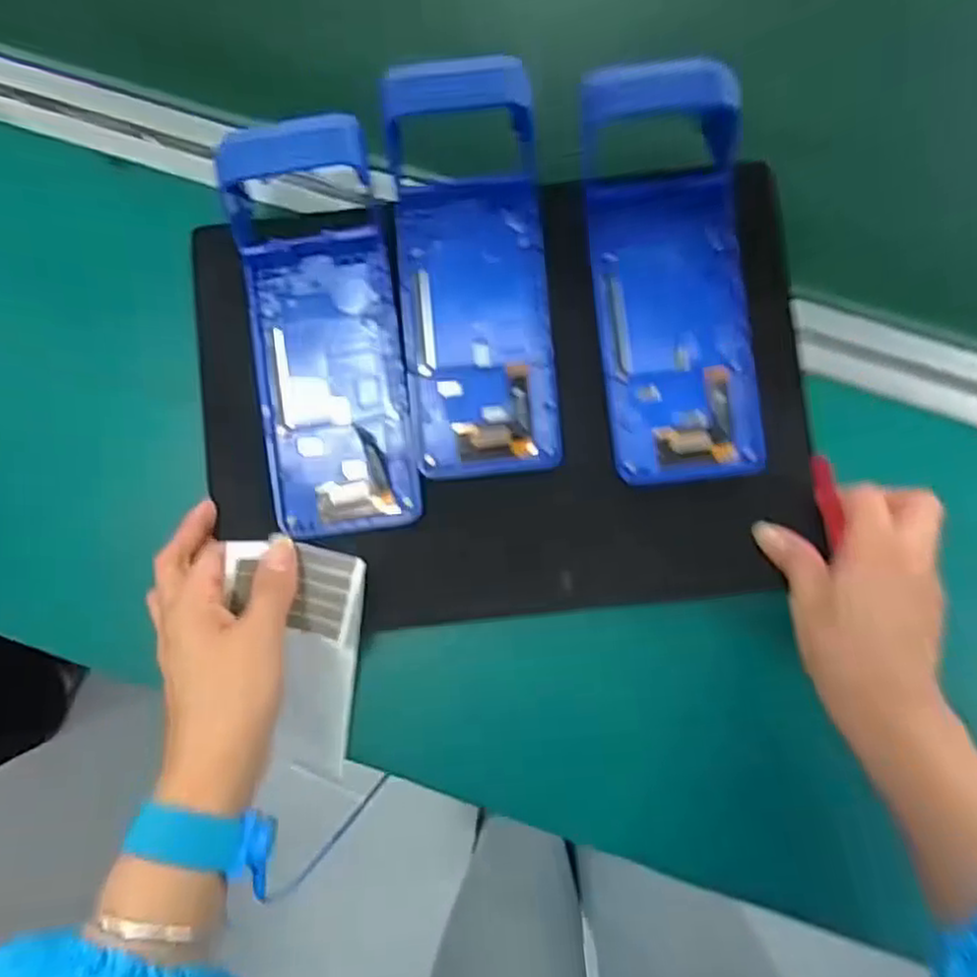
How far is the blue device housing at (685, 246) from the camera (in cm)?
39.7
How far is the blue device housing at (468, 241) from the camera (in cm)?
40.0
